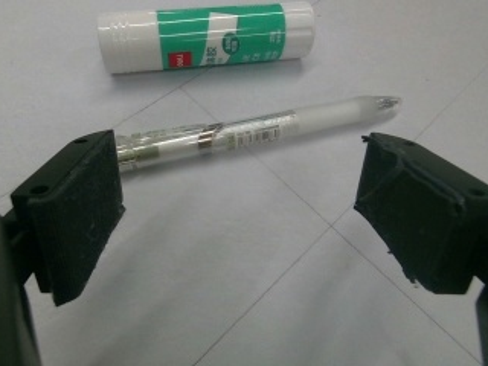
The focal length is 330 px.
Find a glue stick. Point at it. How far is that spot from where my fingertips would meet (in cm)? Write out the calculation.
Where the fingertips would meet: pixel (232, 168), depth ≈ 10.8 cm
Glue stick: pixel (151, 40), depth ≈ 14.2 cm
Forward = object depth - fingertip depth = 14.2 - 10.8 = 3.4 cm
Right of the fingertips ≈ -3.3 cm
Down from the fingertips ≈ -5.7 cm
Total distance = √(forward² + right² + down²) = √(3.4² + (-3.3)² + (-5.7)²) = 7.4 cm
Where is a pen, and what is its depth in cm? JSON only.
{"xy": [150, 148], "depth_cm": 13.0}
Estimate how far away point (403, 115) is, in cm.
15.5
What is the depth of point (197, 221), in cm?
12.6
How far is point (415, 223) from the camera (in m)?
0.079
